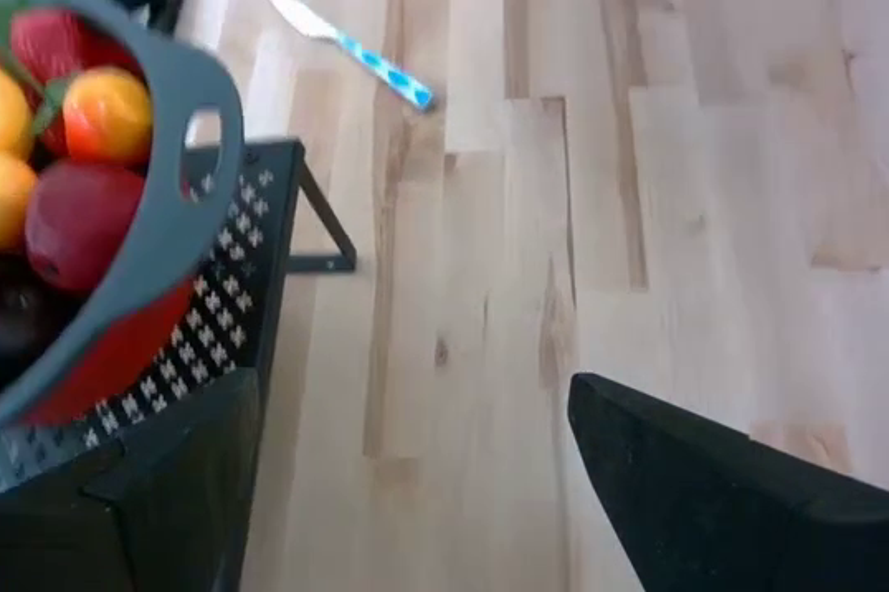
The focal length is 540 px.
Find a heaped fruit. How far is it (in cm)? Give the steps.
Position in the image: (88, 194)
Opposite edges: (51, 283), (99, 164)
Apparent size = √((99 - 51)² + (283 - 164)²) = 128 px
Physical size ≈ 4.1 cm
Depth = focal length · physical size / apparent size = 540 · 4.1 / 128 = 17.3 cm
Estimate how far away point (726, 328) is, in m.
0.311
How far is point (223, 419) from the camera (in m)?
0.087
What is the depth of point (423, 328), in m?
0.356
